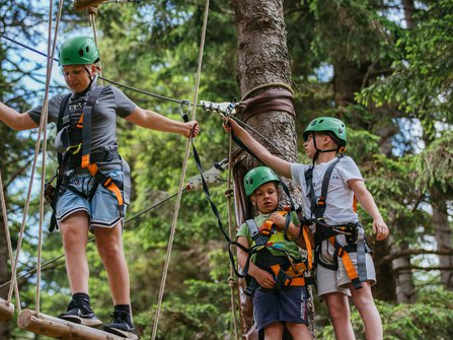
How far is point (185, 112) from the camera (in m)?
6.156
